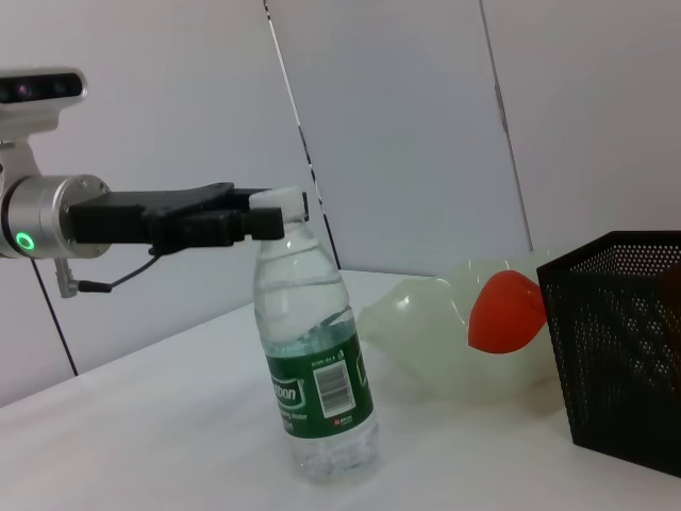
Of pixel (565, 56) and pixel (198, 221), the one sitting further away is pixel (565, 56).
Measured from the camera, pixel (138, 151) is 0.864 m away.
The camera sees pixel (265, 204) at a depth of 0.378 m.
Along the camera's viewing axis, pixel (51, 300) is 0.832 m out.
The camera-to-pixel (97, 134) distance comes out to 0.836 m.
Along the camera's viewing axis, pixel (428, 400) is 0.493 m out.
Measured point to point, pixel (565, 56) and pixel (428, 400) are 0.320 m apart.
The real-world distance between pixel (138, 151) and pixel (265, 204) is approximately 0.549 m.
